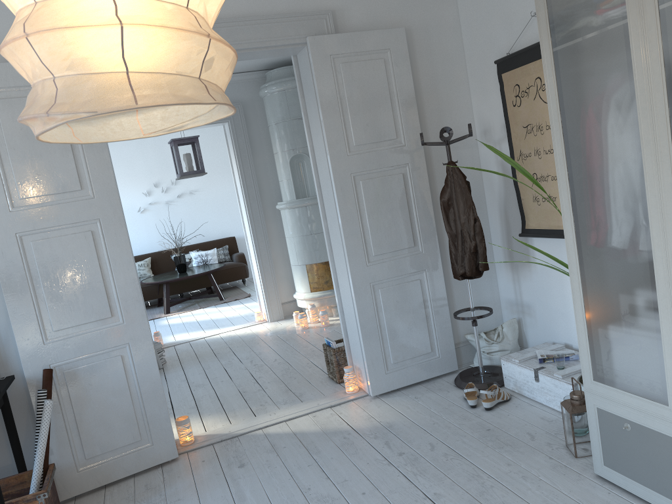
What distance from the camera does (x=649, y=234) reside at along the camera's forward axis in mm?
4265

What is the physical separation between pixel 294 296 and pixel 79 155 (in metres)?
3.69

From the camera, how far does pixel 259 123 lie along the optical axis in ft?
21.7

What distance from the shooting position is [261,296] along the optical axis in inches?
268

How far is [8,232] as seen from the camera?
300cm

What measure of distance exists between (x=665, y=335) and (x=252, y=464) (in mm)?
2201

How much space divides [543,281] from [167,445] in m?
2.54

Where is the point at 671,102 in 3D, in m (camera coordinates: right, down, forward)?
(2.41, -1.15, 4.17)

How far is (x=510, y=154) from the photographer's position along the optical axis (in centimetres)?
373

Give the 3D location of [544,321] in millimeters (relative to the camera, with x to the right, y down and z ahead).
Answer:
(1370, 385, 3826)

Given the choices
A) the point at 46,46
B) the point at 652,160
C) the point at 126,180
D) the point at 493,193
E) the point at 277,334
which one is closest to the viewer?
the point at 46,46

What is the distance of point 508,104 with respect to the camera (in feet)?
11.9

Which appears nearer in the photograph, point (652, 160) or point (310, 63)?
point (652, 160)

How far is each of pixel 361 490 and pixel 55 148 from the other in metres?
2.36

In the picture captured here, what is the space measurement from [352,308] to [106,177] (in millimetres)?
1716

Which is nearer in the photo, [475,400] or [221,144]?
[475,400]

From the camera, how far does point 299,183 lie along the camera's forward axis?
6.36m

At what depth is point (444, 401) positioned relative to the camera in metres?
3.63

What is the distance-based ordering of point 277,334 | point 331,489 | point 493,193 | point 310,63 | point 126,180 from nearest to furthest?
point 331,489, point 310,63, point 493,193, point 277,334, point 126,180

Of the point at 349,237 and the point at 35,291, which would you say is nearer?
the point at 35,291

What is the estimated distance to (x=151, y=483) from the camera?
127 inches

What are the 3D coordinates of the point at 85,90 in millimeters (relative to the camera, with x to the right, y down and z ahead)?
(-331, -228, 768)

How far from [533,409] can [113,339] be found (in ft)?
7.88
